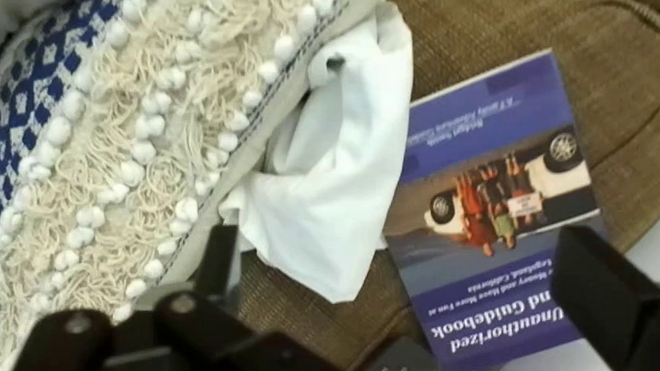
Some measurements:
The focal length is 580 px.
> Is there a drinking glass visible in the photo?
No, there is not.
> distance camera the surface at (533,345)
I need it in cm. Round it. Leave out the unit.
47
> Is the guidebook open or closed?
The guidebook is closed.
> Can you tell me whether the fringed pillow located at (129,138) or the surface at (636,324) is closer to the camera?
surface at (636,324)
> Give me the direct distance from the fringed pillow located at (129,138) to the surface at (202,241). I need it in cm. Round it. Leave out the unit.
9
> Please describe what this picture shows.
The picture shows a crumpled white cloth between a fringed, tufted pillow and a purple and blue guidebook on a brown woven surface, with dark gripper parts at the lower edge.
